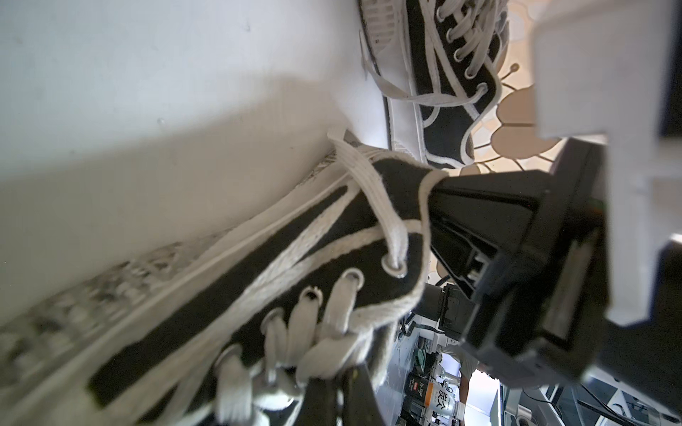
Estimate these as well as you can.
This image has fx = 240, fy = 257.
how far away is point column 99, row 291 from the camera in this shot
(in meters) 0.066 m.
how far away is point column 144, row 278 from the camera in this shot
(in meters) 0.070 m.
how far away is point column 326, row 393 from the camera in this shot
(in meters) 0.064 m.
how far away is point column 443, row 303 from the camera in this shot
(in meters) 0.448 m.
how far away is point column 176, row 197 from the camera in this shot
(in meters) 0.082 m.
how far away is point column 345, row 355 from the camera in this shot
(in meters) 0.075 m.
